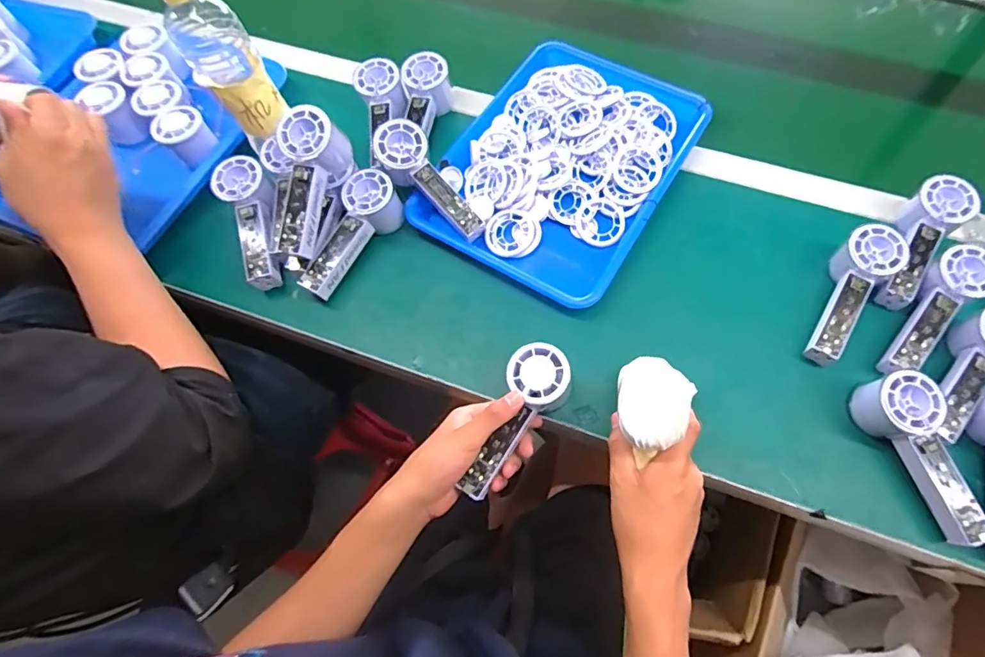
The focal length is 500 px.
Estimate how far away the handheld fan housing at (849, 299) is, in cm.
53.0
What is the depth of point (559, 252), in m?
0.604
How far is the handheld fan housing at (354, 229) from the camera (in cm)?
56.8
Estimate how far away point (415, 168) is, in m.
0.553
